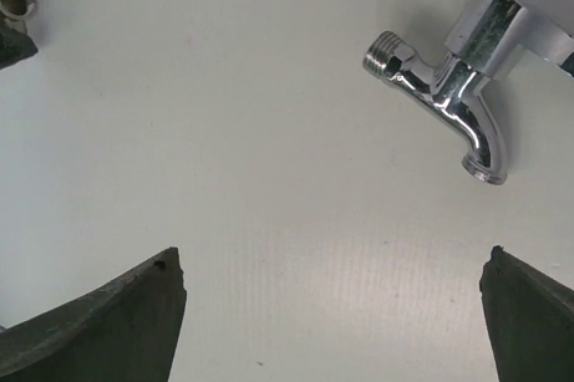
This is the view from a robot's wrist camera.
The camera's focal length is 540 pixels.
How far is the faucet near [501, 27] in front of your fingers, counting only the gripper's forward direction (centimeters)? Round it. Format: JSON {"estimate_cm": 9}
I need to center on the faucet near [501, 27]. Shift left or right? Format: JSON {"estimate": "right"}
